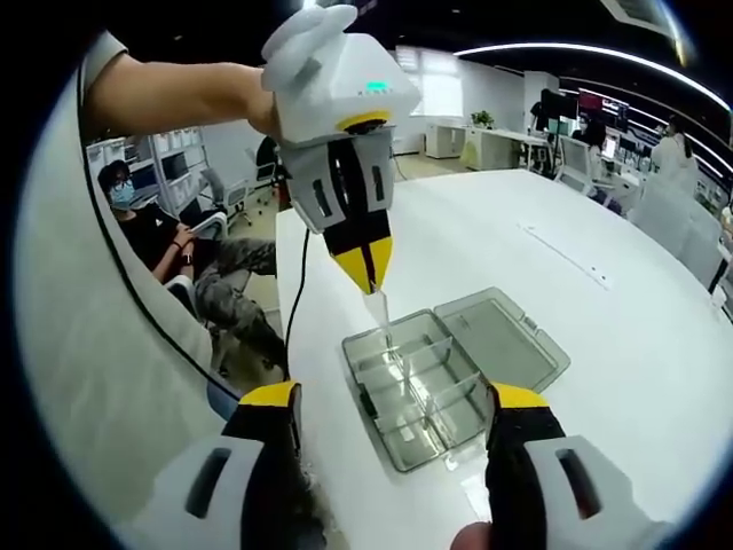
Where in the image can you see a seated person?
(172, 258)

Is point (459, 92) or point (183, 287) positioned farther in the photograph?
point (459, 92)

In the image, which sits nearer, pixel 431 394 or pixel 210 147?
pixel 431 394

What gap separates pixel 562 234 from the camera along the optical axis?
1.658 feet

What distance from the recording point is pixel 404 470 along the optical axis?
155mm

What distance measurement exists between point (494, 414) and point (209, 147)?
14.852 ft

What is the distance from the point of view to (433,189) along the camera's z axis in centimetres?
77.6

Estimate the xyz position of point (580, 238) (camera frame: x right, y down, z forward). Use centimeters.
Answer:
(52.0, -10.7, 48.5)

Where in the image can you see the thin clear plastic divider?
(381, 312)

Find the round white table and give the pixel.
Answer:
[641,378]

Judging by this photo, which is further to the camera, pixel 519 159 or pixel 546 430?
pixel 519 159

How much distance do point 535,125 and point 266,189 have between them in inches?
193.34

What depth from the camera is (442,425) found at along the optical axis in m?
0.220

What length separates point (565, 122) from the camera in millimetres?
2416

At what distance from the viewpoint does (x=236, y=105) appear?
0.143 meters

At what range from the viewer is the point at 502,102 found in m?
4.004

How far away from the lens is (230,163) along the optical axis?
3045 millimetres

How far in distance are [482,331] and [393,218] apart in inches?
16.03

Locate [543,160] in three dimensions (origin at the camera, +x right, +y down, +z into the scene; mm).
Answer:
(2782, -2081, 3219)

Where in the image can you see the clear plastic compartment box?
(424,390)

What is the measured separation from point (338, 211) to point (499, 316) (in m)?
0.261
